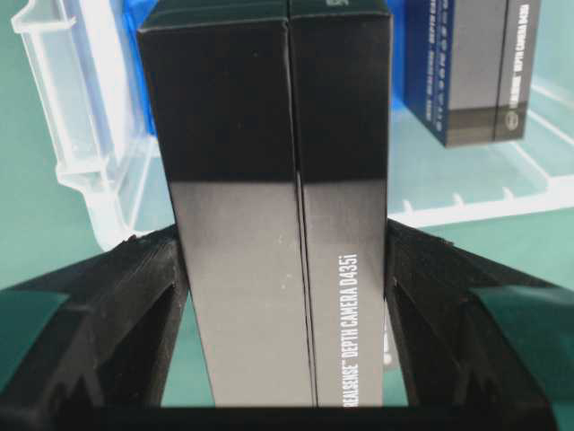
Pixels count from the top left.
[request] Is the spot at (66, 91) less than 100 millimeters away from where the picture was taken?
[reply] nope
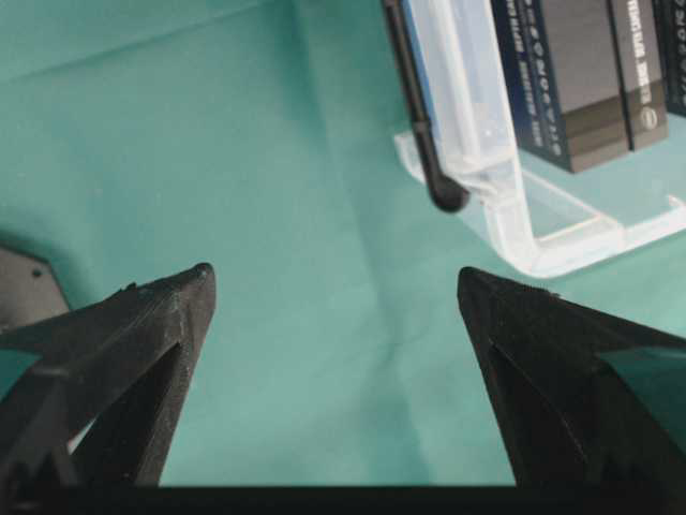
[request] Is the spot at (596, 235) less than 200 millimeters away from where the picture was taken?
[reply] nope
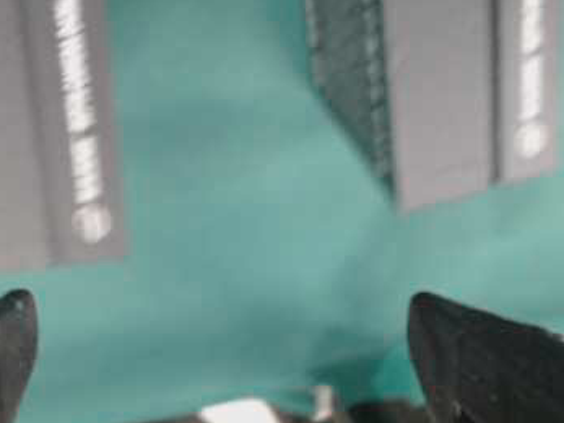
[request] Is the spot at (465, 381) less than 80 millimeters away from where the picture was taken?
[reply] nope
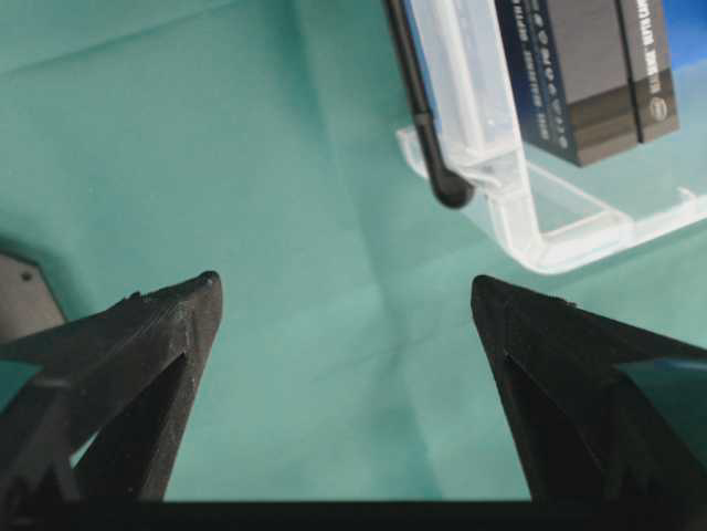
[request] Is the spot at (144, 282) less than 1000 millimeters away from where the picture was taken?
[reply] yep
